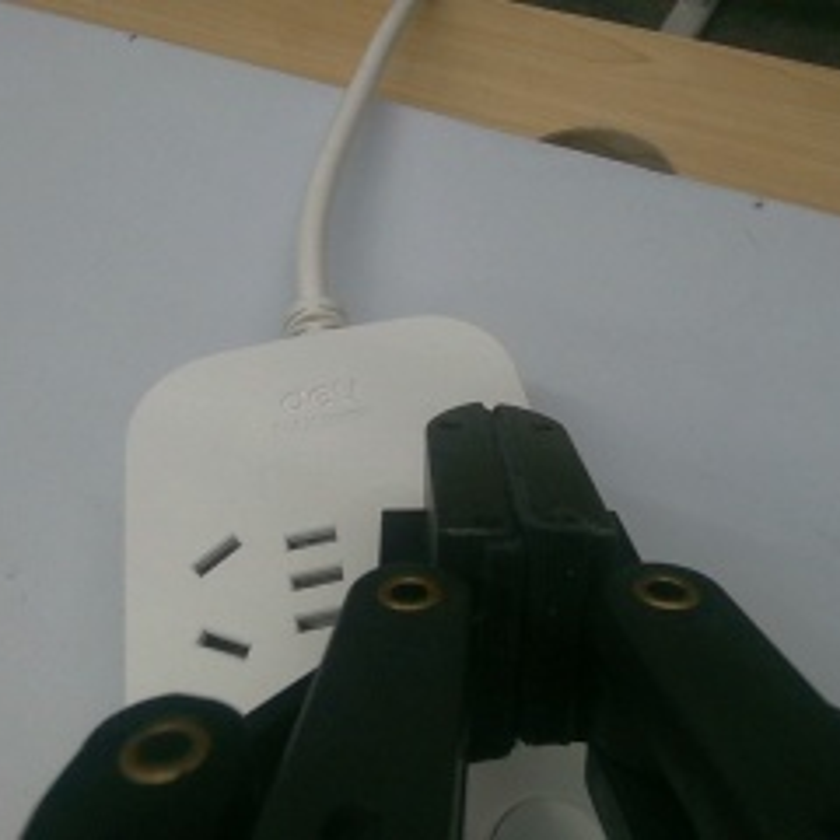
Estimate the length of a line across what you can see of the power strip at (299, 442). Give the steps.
Real size ≈ 6.9 cm
Endpoints: (127, 661), (396, 321)
Size in pixels = √((396 - 127)² + (661 - 321)²) = 434 px
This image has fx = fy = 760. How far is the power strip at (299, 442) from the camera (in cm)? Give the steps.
Distance from the camera = focal length · real size / size in pixels = 760 · 6.9 / 434 = 12.1 cm
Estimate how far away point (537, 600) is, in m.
0.07
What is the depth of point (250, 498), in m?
0.12
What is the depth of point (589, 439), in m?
0.16
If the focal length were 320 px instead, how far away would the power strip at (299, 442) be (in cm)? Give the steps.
Distance from the camera = focal length · real size / size in pixels = 320 · 6.9 / 434 = 5.1 cm
